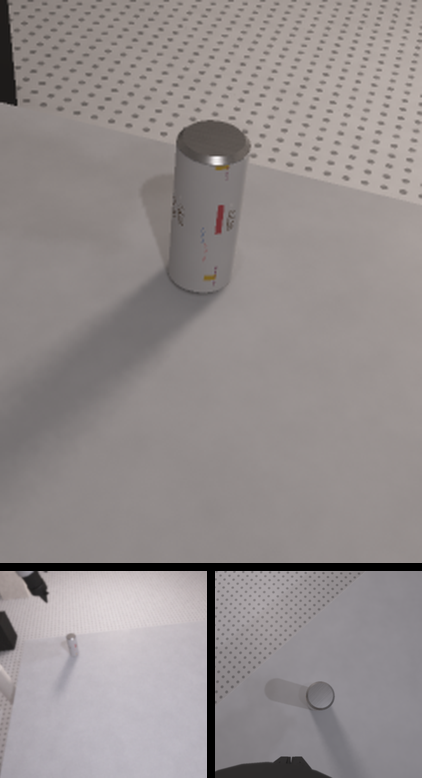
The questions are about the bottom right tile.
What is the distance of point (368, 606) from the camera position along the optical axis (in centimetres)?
52.8

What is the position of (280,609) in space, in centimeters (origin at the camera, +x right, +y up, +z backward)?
(-27.6, 47.2, -131.9)

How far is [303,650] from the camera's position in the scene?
1.608 ft

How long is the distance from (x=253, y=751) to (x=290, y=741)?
3.51 inches

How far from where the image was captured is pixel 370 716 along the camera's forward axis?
1.528ft

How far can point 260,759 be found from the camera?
429 mm

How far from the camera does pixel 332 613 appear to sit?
517mm

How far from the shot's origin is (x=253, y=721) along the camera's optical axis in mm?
446

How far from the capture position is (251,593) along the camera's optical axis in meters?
1.331

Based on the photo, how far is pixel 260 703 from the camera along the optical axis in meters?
0.456

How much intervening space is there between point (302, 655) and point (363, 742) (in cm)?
26.4

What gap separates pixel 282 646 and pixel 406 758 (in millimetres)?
411

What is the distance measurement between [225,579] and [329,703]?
145.3 centimetres

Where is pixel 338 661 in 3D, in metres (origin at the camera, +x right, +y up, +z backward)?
(0.053, 0.035, -0.490)

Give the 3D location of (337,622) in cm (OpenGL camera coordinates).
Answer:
(5.1, 14.3, -51.2)

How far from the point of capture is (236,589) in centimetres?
133.2
